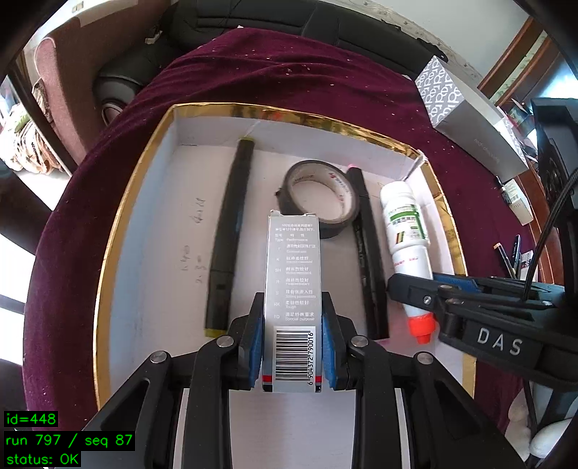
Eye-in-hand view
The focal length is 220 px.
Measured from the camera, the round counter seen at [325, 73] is 0.266 meters away.
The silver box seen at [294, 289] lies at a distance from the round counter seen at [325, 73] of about 0.335 meters.
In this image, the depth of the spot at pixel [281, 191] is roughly 0.144 meters.
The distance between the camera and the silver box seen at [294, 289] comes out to 0.101 meters.
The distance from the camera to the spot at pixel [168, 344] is 0.102 meters.
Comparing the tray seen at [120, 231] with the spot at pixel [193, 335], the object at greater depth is the spot at pixel [193, 335].
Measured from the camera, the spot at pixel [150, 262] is 0.116 meters away.
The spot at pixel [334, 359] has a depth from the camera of 0.072 meters.
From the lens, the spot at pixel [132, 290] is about 0.099 meters away.
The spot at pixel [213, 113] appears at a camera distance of 0.136 meters.
